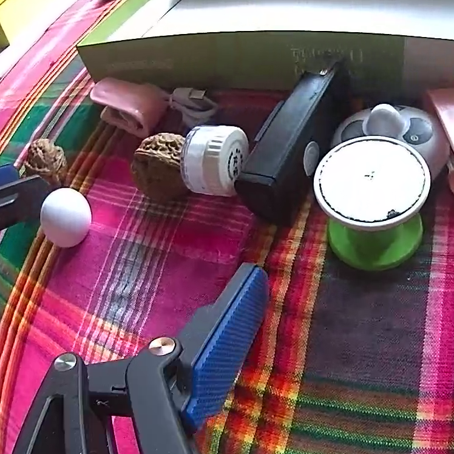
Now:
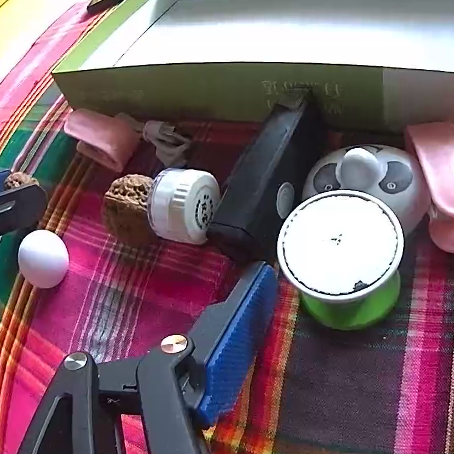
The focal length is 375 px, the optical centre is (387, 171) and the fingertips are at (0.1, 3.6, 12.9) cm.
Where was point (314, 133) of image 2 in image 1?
[338, 99]
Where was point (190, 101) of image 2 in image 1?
[219, 68]
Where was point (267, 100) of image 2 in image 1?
[294, 67]
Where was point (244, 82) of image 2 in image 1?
[273, 50]
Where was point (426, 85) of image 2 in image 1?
[444, 53]
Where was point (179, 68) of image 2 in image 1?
[210, 37]
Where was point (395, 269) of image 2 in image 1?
[422, 203]
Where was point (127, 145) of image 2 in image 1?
[154, 112]
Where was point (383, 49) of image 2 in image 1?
[398, 28]
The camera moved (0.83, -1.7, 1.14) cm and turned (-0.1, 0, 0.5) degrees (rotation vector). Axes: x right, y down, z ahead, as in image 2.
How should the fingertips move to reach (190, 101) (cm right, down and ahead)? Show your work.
Match in image 1: (219, 68)
Lens distortion: large, but it mostly cancels out here
With the camera's turn undone = (219, 68) rotated by (0.1, 0, -0.5) degrees = (218, 69)
Disparity in y = 69 - 101 = -32 px
Pixels from centre = 69 - 171 = -102 px
Depth = (focal length * move down - pixels from centre * move ahead) / disparity = (375 * (-1.7) - (-102) * 1.14) / (-32) = (-637.5 - (-116.28)) / (-32) = -521.22 / (-32) = 16.3 cm
Right of the camera: about -9.6 cm
Down from the camera: about -3.4 cm
Offset = (right, down, depth) - fingertips = (-9.6, -3.4, 16.3) - (0.1, 3.6, 12.9) = (-9.7, -7.0, 3.4) cm
Between the fingers? no
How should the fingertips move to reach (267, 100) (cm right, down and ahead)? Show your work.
Match in image 1: (294, 67)
Lens distortion: small
With the camera's turn undone = (294, 67) rotated by (0.1, 0, -0.5) degrees = (293, 67)
Disparity in y = 67 - 100 = -33 px
Pixels from centre = 67 - 171 = -104 px
Depth = (focal length * move down - pixels from centre * move ahead) / disparity = (375 * (-1.7) - (-104) * 1.14) / (-33) = (-637.5 - (-118.56)) / (-33) = -518.94 / (-33) = 15.7 cm
Right of the camera: about -5.3 cm
Down from the camera: about -3.1 cm
Offset = (right, down, depth) - fingertips = (-5.3, -3.1, 15.7) - (0.1, 3.6, 12.9) = (-5.4, -6.7, 2.8) cm
Between the fingers? no
